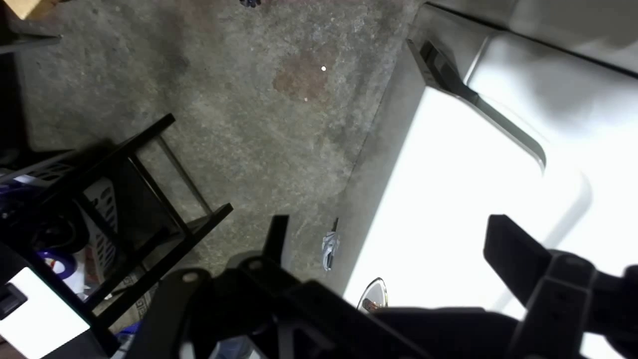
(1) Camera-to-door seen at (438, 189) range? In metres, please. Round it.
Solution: 0.4 metres
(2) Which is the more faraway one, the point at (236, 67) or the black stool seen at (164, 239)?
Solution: The black stool seen at (164, 239)
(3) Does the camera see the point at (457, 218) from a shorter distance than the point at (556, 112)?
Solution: No
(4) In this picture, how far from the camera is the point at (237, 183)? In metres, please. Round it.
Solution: 1.5 metres
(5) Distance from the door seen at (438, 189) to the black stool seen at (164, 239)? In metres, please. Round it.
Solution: 1.4 metres
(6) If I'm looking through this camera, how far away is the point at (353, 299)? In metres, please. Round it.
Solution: 0.5 metres
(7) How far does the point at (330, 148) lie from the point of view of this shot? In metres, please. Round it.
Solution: 1.3 metres
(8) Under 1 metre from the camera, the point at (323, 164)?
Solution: No
